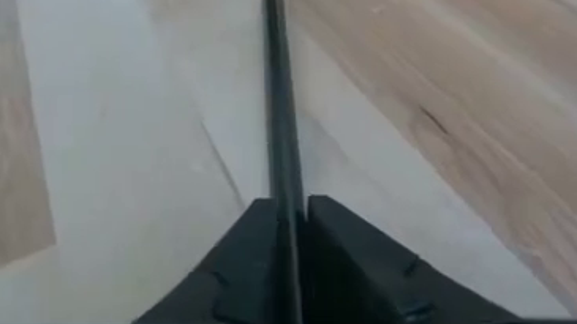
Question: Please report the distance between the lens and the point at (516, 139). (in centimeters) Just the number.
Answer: 10.4

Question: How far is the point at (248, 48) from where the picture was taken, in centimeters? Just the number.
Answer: 11.9

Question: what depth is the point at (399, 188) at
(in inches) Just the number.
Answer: 3.6

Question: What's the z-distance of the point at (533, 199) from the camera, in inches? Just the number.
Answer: 3.7

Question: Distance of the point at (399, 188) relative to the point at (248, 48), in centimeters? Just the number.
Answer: 5.0

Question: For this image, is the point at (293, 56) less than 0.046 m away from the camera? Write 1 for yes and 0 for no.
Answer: 0

